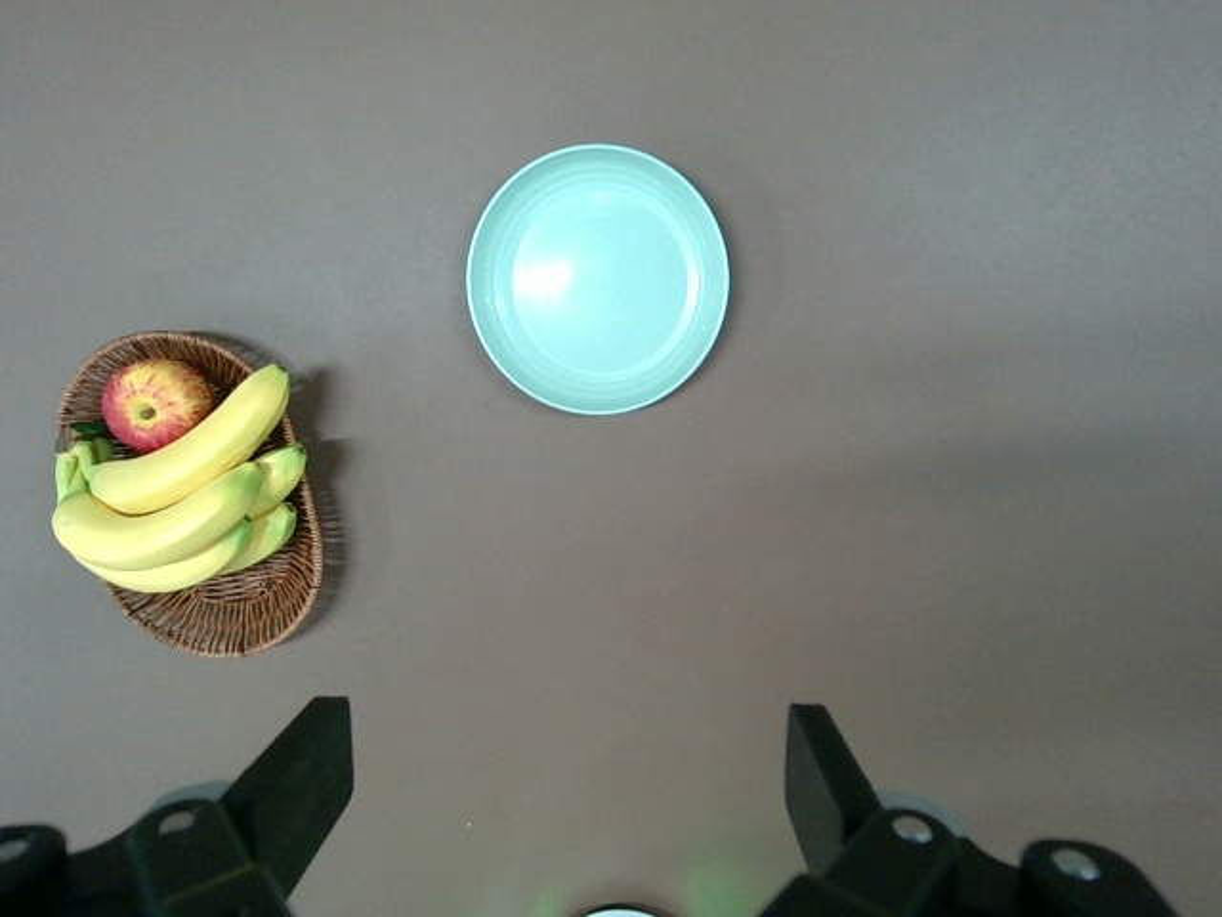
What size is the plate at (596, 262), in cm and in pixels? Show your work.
Real size ≈ 19.8 cm
Edge pixels: (597, 146), (597, 413)
Size in the image = 413 - 146 = 267 px
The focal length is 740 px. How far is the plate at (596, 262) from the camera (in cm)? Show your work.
Distance from the camera = focal length × real size / size in the image = 740 × 19.8 / 267 = 54.9 cm
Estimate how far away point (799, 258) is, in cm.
56.9
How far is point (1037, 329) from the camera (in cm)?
56.9
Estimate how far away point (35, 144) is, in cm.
58.4
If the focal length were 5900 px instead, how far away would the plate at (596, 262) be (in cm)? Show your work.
Distance from the camera = focal length × real size / size in the image = 5900 × 19.8 / 267 = 437.5 cm
